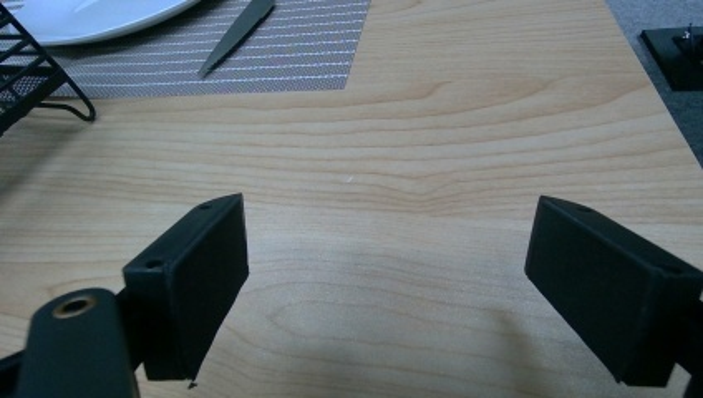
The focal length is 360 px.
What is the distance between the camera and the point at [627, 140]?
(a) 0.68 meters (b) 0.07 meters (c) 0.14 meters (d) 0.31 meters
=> (c) 0.14 meters
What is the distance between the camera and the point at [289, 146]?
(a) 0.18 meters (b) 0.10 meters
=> (a) 0.18 meters
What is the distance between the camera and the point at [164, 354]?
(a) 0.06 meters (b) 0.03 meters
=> (a) 0.06 meters
